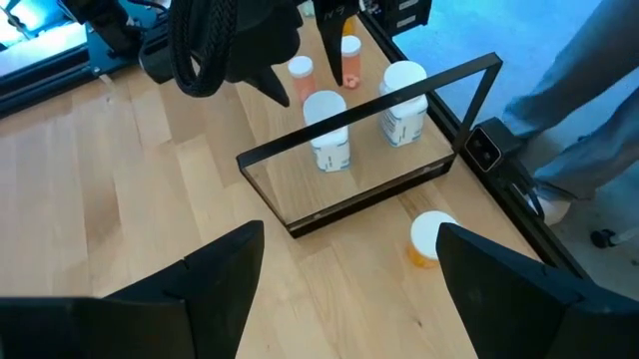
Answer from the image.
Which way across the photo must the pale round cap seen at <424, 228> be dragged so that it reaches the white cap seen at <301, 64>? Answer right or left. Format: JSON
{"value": "left"}

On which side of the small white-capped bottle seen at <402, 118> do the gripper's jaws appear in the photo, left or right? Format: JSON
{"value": "left"}

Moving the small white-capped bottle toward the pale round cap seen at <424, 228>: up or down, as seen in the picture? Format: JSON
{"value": "down"}

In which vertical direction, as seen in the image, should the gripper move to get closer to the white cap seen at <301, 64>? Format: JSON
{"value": "up"}

